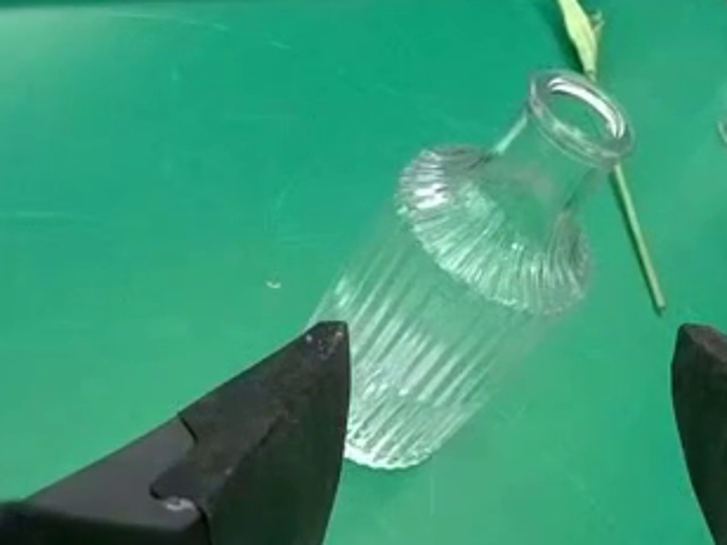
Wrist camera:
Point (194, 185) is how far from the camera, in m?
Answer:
0.284
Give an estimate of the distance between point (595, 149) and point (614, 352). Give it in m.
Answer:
0.176
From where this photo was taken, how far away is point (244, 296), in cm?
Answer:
26.1
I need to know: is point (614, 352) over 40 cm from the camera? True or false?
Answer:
false
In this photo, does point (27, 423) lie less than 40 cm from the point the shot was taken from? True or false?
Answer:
true
